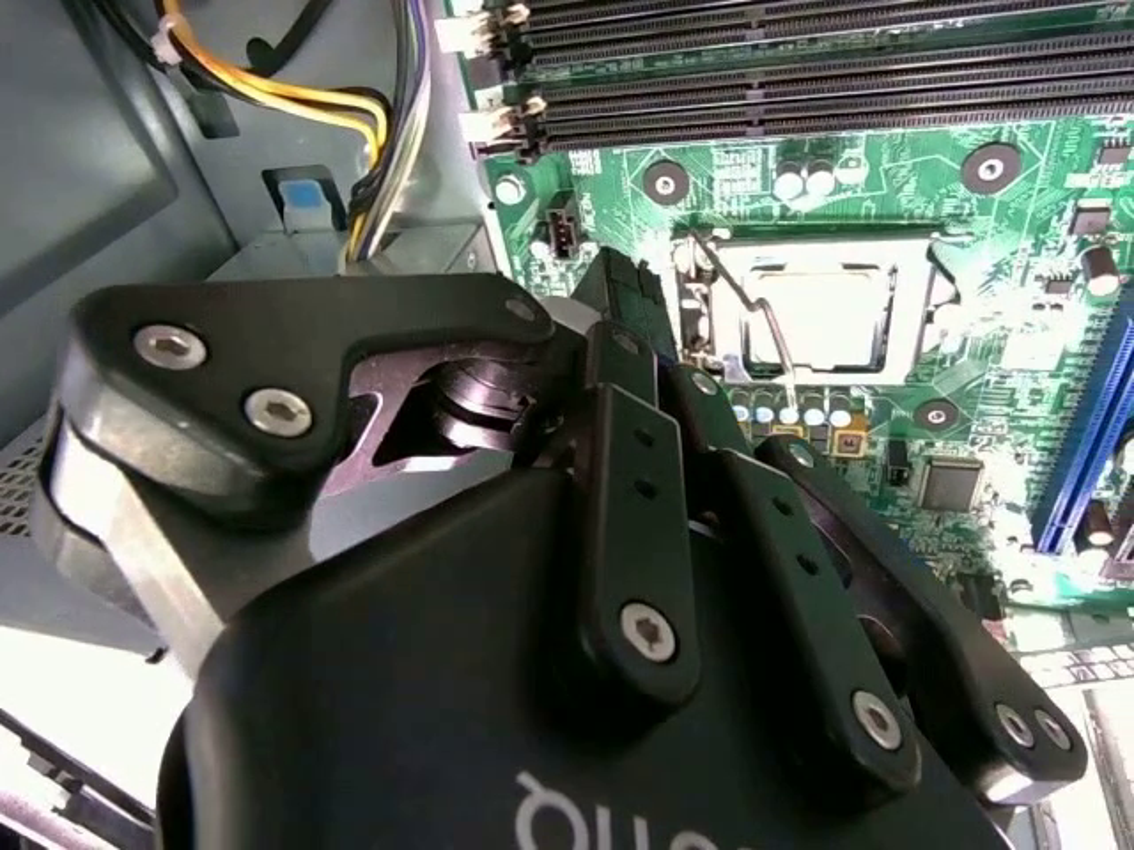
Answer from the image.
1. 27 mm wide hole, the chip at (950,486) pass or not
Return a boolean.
true
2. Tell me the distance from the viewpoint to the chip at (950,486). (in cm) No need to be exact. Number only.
22
